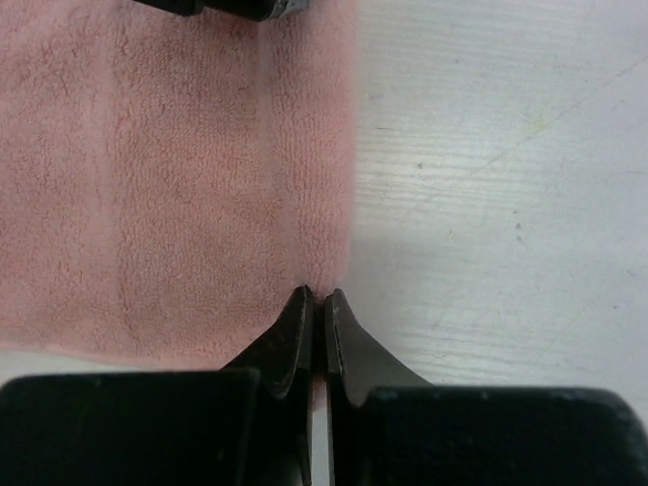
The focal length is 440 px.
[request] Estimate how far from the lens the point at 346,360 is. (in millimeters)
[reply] approx. 87 millimeters
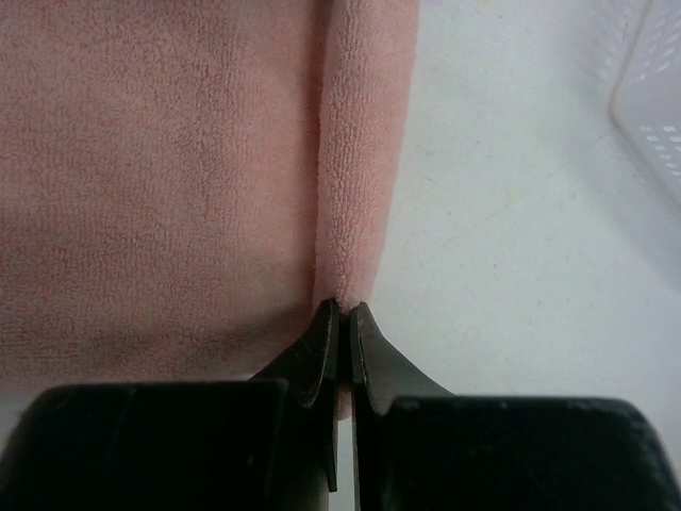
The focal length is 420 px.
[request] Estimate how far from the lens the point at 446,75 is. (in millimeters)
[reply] approx. 207 millimeters
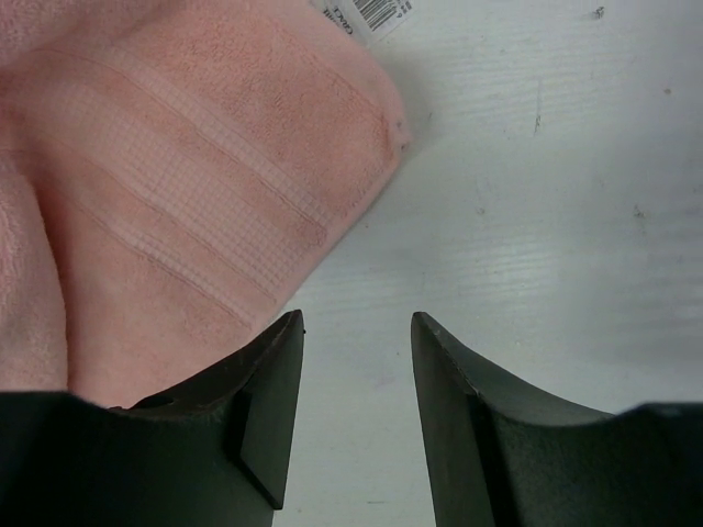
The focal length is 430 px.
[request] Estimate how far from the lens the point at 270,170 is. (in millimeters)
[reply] approx. 191 millimeters
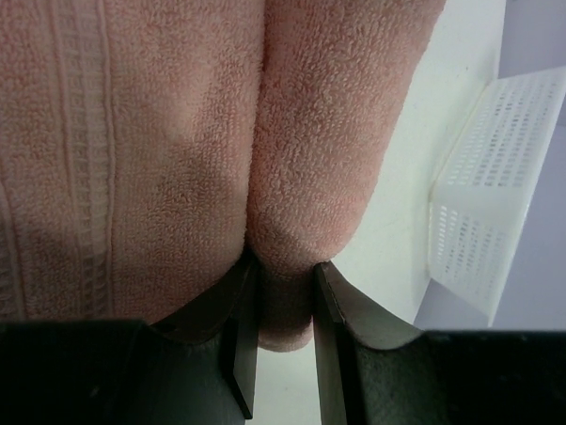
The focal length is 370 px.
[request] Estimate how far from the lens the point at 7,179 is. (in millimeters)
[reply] approx. 78 millimeters
